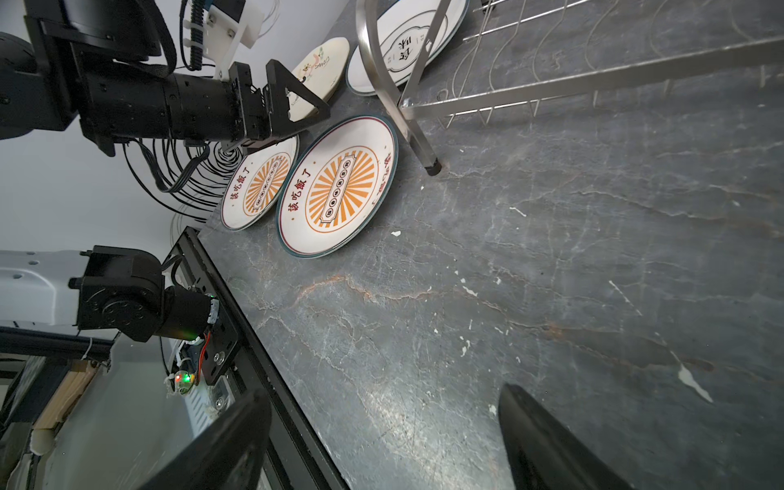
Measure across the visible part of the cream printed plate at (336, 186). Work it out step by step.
Real size ~ 19.8 cm
Edge pixels: (292, 253), (381, 119)
Apparent size = sqrt((381 - 292)**2 + (253 - 119)**2) = 161 px
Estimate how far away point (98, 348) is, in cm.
57.1
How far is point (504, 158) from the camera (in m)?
0.253
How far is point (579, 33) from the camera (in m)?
0.261
